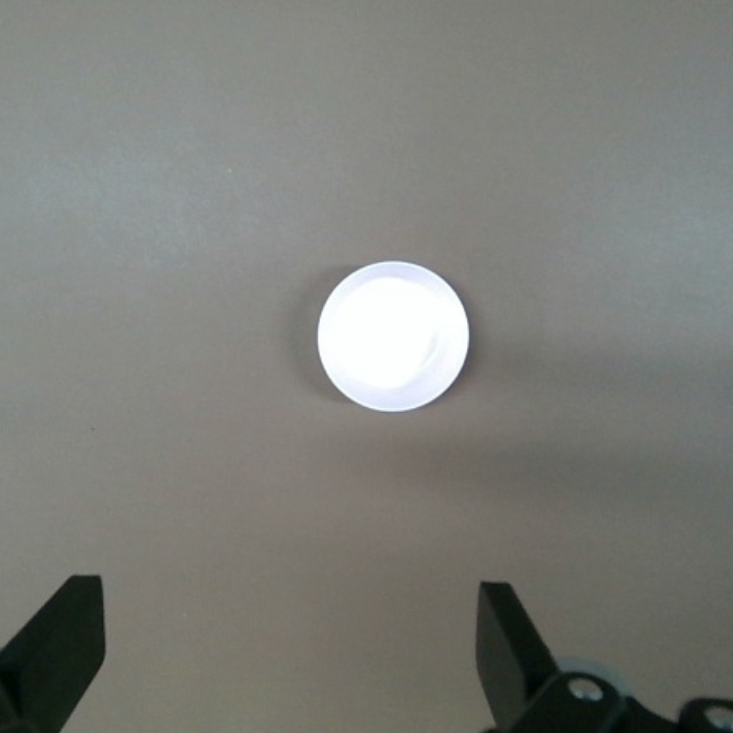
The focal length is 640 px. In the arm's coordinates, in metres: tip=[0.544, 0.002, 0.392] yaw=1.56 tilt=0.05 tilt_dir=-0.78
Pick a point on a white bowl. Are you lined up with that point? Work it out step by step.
White bowl: at (394, 322)
Going straight down, the gripper lands at: (336, 390)
Offset right in the picture ≈ 0.049 m
Offset up in the picture ≈ 0.061 m
Picture right, in the arm's axes = (cos(yaw), sin(yaw)) = (cos(1.56), sin(1.56)) = (0.011, 1.000)
Picture up, in the arm's axes = (-sin(yaw), cos(yaw)) = (-1.000, 0.011)
Move = offset right × picture right + offset up × picture up = 0.049 × (0.011, 1.000) + 0.061 × (-1.000, 0.011) = (-0.060, 0.050) m
Target = tip + move = (0.544, 0.002) + (-0.060, 0.050) = (0.484, 0.052) m
Distance to move = √((-0.060)² + 0.050²) = 0.078 m
Lined up (within 0.02 m)? 0.078 ≥ 0.02, so no
